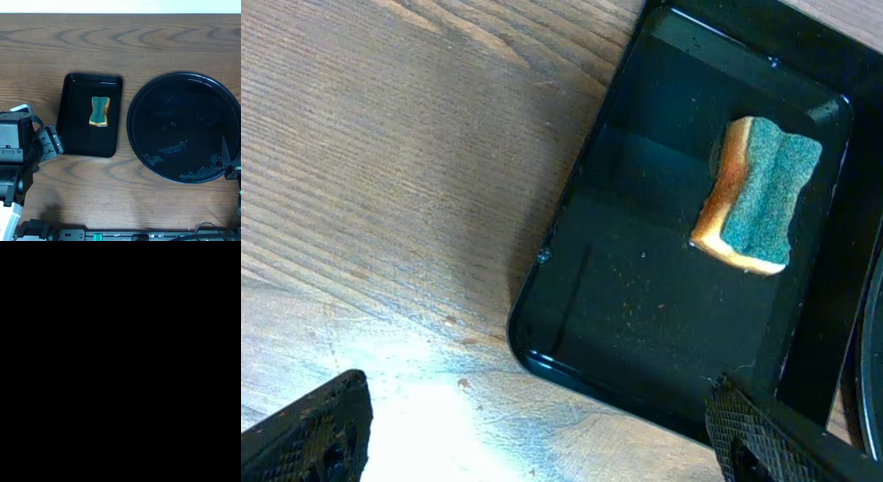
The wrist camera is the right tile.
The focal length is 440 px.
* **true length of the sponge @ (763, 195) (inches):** 4
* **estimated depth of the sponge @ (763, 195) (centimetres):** 26
